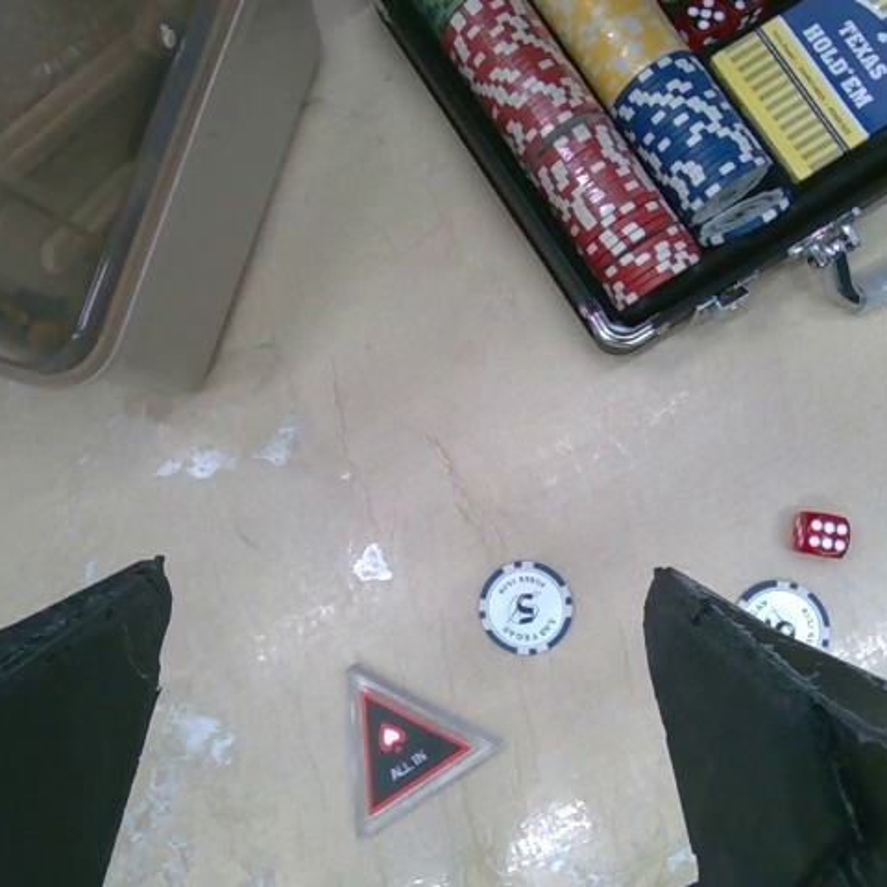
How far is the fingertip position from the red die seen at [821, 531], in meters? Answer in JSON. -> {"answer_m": 0.232}
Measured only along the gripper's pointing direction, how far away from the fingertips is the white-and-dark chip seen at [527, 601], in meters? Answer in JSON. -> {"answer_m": 0.099}
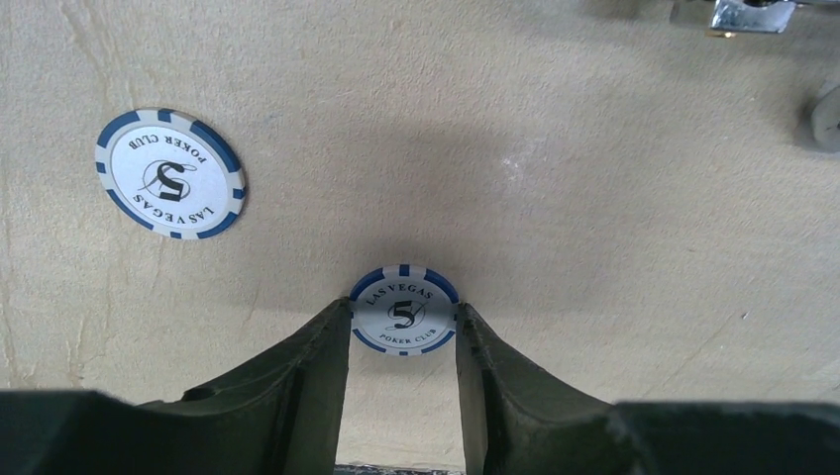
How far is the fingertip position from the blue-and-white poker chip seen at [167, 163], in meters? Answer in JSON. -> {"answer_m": 0.084}
